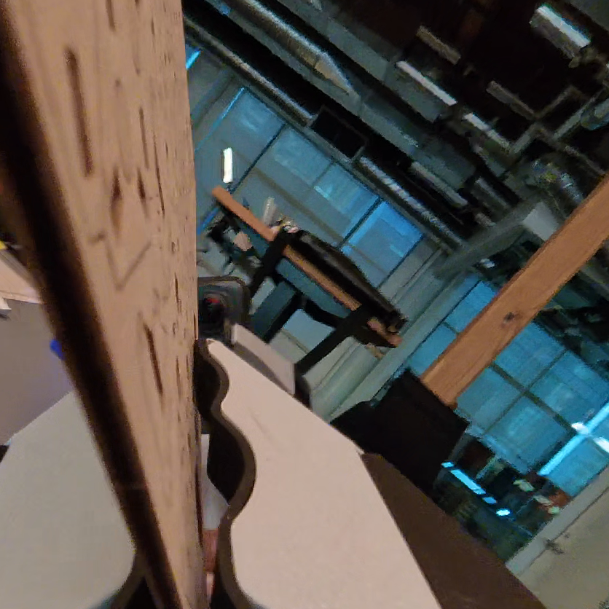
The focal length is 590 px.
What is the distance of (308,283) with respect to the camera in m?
1.908

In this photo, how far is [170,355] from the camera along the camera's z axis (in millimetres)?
80

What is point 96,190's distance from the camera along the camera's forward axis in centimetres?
4.6

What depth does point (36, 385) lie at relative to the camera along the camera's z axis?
17.16 inches

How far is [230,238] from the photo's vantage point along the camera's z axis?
2.166m

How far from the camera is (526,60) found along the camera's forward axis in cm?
436.7
